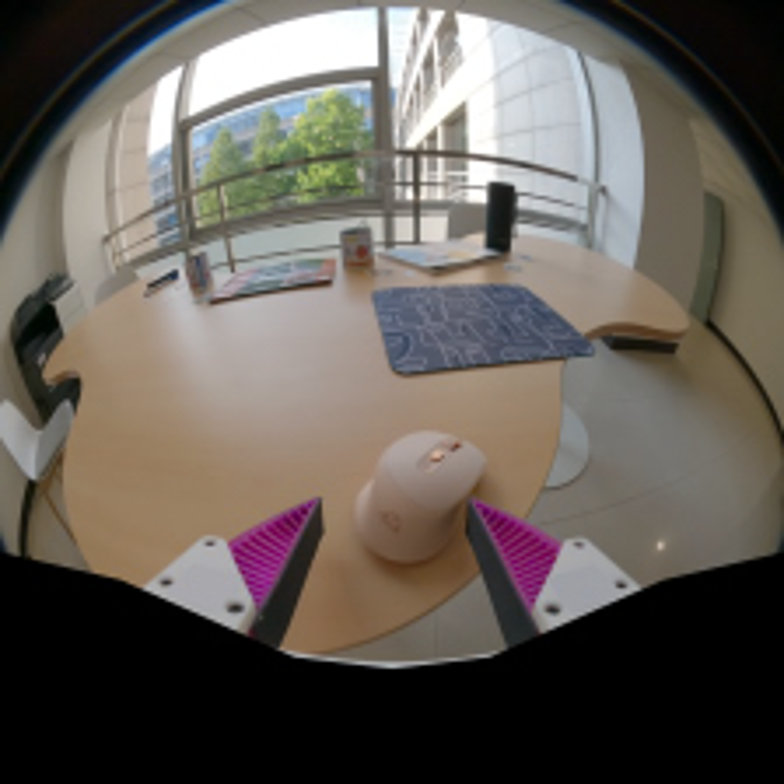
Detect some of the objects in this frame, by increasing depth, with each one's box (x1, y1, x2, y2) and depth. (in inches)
beige computer mouse: [354, 430, 486, 564], 6.7 in
dark blue mouse pad: [374, 284, 595, 374], 16.6 in
small can: [340, 224, 374, 266], 23.6 in
small can: [186, 252, 214, 301], 24.8 in
magazine: [210, 259, 336, 304], 25.1 in
magazine: [378, 242, 504, 273], 26.1 in
black cylindrical speaker: [486, 182, 518, 252], 27.0 in
white chair: [546, 402, 592, 490], 45.6 in
white chair: [448, 203, 486, 238], 53.4 in

